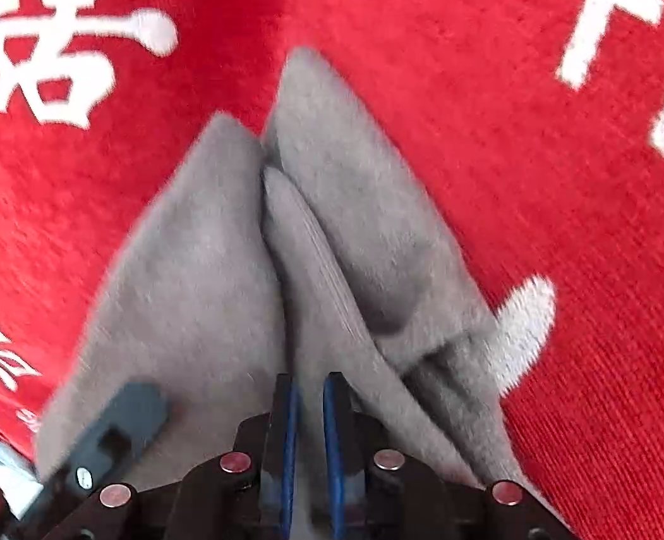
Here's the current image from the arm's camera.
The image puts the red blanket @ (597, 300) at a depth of 68 mm.
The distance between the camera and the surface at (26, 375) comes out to 403 mm.
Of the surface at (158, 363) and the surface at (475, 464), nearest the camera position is the surface at (475, 464).
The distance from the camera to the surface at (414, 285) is 109 mm.
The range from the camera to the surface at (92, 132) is 206 mm.
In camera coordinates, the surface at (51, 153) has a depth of 208 mm.
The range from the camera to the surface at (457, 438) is 96 mm.
